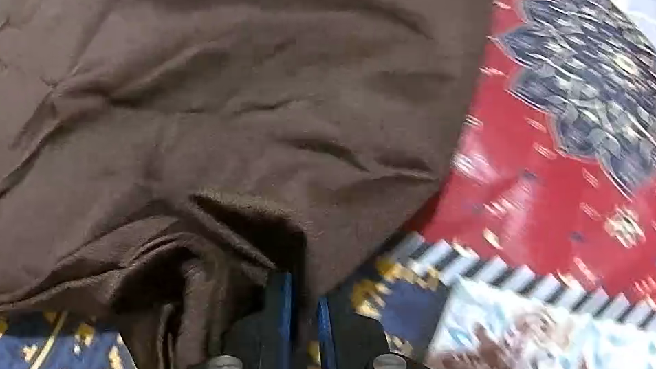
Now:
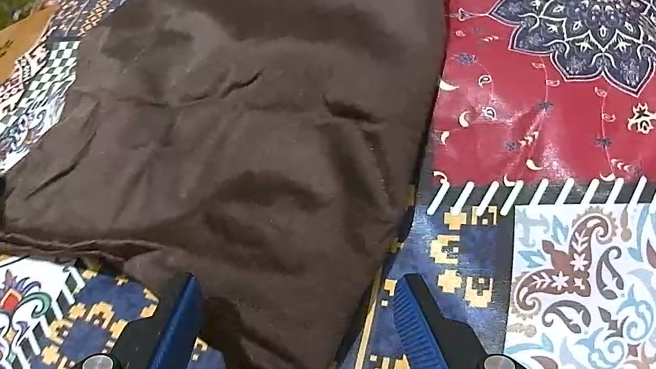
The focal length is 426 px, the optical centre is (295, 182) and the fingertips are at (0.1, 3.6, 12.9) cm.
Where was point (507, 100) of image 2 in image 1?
[487, 154]
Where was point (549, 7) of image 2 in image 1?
[564, 58]
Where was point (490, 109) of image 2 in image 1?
[466, 159]
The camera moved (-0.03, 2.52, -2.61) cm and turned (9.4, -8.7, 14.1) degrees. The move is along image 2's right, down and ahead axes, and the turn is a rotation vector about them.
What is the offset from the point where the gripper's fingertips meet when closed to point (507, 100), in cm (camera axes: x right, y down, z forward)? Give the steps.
Match in image 1: (487, 154)
Lens distortion: significant, but it mostly cancels in the depth
With the camera's turn undone = (487, 154) rotated by (-9.4, 8.7, -14.1) degrees = (564, 166)
Disparity in y = 166 − 100 = 66 px
Pixels from centre = 166 − 182 = -16 px
Depth = (focal length × move down − pixels from centre × move ahead) / disparity = (426 × 2.52 − (-16) × (-2.61)) / 66 = (1073.52 − 41.76) / 66 = 1031.76 / 66 = 15.6 cm
Right of the camera ≈ 8.6 cm
Down from the camera ≈ -3.3 cm
From the fingertips = (right, down, depth) − fingertips = (8.6, -3.3, 15.6) − (0.1, 3.6, 12.9) = (8.5, -6.9, 2.7) cm
Would the fingertips close on that exact spot? no
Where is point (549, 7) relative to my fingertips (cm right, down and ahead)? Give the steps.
Match in image 1: (564, 58)
Lens distortion: too large to triangulate
Estimated depth ≈ 16.1 cm
Right of the camera ≈ 11.9 cm
Down from the camera ≈ -8.2 cm
From the fingertips = (right, down, depth) − fingertips = (11.9, -8.2, 16.1) − (0.1, 3.6, 12.9) = (11.8, -11.8, 3.2) cm
Would the fingertips close on that exact spot? no
